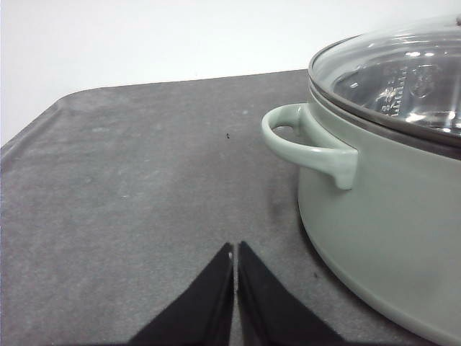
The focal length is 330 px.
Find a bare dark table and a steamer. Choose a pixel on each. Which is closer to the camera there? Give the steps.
Bare dark table: at (129, 187), depth ≈ 38.6 cm
Steamer: at (389, 216), depth ≈ 16.9 cm
Comparison: 16.9 < 38.6
Closer to the camera: steamer
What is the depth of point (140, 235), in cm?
31.5
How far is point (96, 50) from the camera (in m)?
0.684
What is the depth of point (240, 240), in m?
0.299
